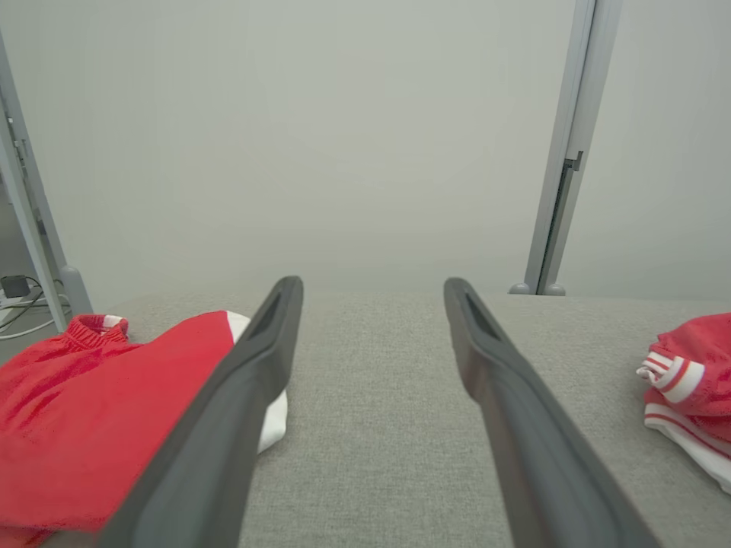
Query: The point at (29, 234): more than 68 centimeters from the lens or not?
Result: yes
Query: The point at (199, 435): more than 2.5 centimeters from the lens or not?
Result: yes
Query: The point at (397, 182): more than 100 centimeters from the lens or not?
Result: no
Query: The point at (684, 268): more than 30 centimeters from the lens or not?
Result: yes
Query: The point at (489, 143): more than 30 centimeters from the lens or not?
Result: yes
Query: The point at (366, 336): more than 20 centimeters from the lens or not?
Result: yes
